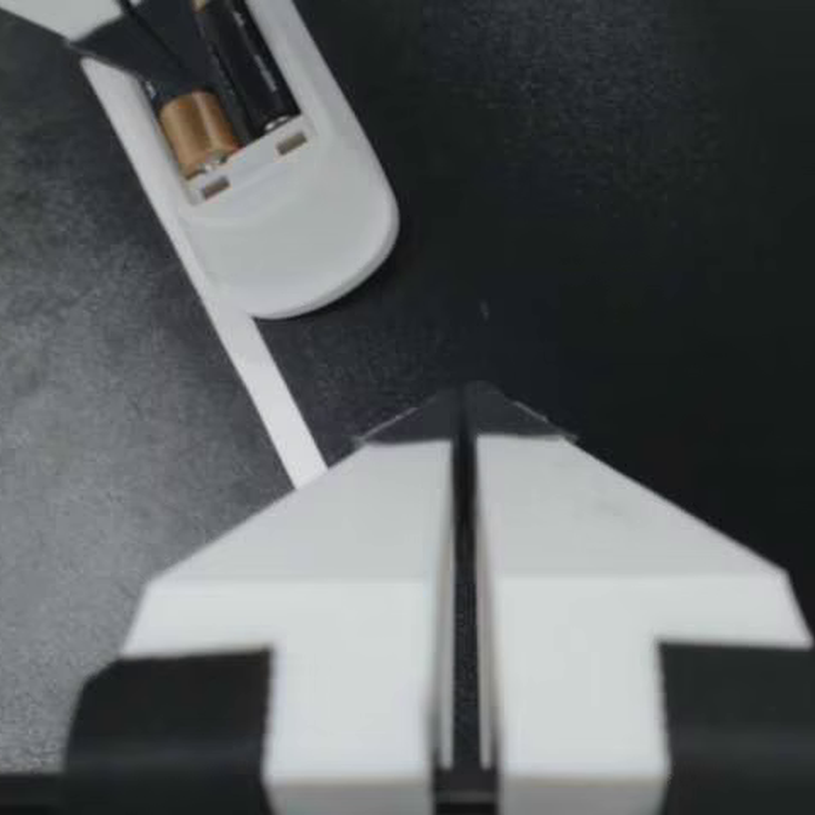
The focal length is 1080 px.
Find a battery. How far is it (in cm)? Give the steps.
Pixel: (248, 72)
Edge pixels: (216, 73), (267, 48)
Size in pixels = √((267 − 216)² + (73 − 48)²) = 57 px
Actual size ≈ 1.3 cm
Distance = focal length × actual size / size in pixels = 1080 × 1.3 / 57 = 24.6 cm
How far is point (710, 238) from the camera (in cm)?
24.5
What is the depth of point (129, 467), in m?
0.26
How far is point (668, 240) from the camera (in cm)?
24.6
